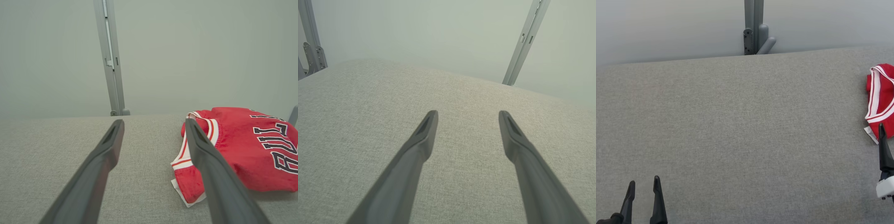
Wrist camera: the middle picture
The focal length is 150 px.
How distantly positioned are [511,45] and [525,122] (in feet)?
1.521

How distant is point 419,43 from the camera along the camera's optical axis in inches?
25.96

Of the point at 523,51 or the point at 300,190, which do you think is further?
the point at 523,51

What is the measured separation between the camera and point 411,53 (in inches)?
27.03

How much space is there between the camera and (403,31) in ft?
2.102

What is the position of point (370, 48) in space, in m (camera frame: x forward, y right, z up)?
(0.696, -0.340, 0.281)

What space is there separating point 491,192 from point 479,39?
1.970 ft

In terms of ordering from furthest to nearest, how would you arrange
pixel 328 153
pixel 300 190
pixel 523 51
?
pixel 523 51
pixel 328 153
pixel 300 190

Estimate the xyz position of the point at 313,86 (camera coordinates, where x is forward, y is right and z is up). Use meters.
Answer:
(0.297, -0.249, 0.048)

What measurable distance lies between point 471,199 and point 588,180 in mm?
188

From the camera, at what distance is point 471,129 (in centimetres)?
25.4

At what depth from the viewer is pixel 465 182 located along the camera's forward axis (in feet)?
0.614

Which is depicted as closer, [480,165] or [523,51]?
[480,165]

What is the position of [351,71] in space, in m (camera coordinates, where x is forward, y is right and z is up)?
(0.353, -0.213, 0.089)

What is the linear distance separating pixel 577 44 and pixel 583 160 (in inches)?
23.48

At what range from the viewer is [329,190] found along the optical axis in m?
0.167

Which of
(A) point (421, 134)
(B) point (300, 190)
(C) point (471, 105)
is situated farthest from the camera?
(C) point (471, 105)

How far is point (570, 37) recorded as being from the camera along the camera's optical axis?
0.558 m

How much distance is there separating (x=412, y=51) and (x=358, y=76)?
392 millimetres

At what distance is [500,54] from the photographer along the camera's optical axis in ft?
2.099

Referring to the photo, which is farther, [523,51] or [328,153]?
[523,51]

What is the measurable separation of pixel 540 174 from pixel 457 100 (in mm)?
261

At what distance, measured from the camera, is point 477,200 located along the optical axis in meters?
0.174
